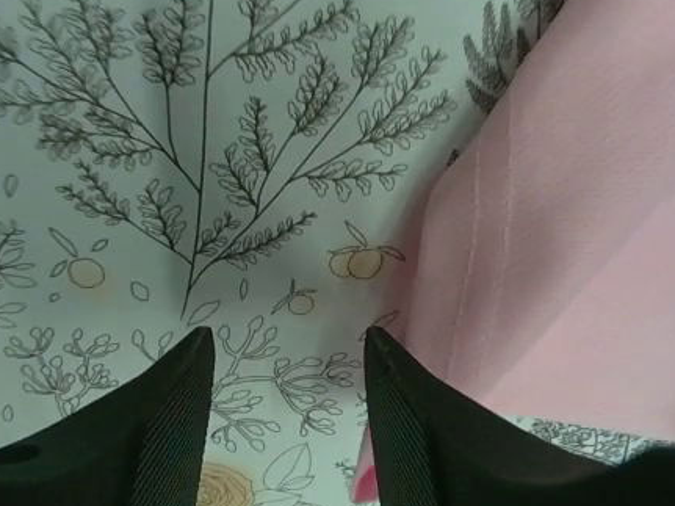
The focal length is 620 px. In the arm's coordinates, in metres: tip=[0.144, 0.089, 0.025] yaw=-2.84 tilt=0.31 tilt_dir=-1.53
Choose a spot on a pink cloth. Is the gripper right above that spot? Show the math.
Pink cloth: at (603, 271)
Going straight down, the gripper lands at: (283, 301)
Error right in the picture ≈ 0.086 m
Error up in the picture ≈ 0.006 m
Picture right, in the arm's axes = (cos(yaw), sin(yaw)) = (cos(-2.84), sin(-2.84)) = (-0.955, -0.297)
Picture up, in the arm's axes = (-sin(yaw), cos(yaw)) = (0.297, -0.955)
Move = error right × picture right + error up × picture up = 0.086 × (-0.955, -0.297) + 0.006 × (0.297, -0.955) = (-0.080, -0.031) m
Goal = tip + move = (0.144, 0.089) + (-0.080, -0.031) = (0.064, 0.058) m
Length of the move = √((-0.080)² + (-0.031)²) = 0.086 m
Lined up (within 0.02 m)? 0.086 ≥ 0.02, so no
